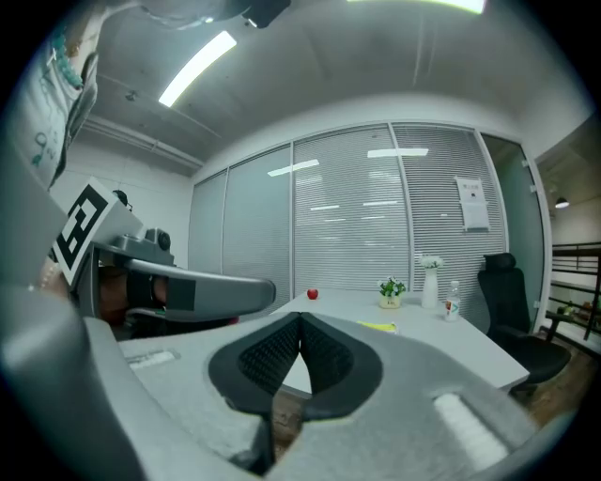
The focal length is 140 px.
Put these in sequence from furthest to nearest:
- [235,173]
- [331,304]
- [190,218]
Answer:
[190,218] → [235,173] → [331,304]

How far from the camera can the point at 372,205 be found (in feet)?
3.924

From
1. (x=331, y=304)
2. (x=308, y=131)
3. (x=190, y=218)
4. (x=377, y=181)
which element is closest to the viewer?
(x=331, y=304)

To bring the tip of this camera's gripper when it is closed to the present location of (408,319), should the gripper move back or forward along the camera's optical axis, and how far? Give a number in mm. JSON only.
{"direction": "forward", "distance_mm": 446}

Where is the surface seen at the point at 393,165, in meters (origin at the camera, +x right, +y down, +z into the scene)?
(0.888, -0.739, 1.121)

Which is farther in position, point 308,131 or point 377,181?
point 308,131

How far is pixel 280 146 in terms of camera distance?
1.610m

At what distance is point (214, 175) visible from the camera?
2150mm

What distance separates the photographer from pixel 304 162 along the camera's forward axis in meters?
1.490

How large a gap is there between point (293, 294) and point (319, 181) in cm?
121.2

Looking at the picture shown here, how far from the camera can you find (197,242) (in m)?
2.217

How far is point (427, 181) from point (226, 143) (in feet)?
10.046

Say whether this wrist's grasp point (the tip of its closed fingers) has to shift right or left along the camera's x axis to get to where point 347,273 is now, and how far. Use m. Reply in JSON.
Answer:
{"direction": "right", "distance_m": 0.434}

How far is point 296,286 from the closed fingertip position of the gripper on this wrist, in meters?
1.393

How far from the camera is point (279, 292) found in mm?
1504

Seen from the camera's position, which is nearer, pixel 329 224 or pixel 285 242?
pixel 329 224

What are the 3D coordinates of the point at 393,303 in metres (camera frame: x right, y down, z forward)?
(0.551, 0.364, 0.719)

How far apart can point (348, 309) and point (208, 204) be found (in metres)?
2.583

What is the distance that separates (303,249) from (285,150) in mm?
1271

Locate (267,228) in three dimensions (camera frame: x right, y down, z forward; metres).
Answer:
(-0.397, -0.163, 1.616)

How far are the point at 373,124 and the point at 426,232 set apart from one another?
124.8 centimetres

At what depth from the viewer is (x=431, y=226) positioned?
973mm

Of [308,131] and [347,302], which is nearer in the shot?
[347,302]

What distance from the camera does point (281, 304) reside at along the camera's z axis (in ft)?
4.876

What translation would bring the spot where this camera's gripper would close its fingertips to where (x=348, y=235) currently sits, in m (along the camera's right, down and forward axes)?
(0.444, -0.121, 1.160)

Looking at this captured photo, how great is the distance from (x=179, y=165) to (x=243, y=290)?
3.717m

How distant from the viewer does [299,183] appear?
149.8 centimetres
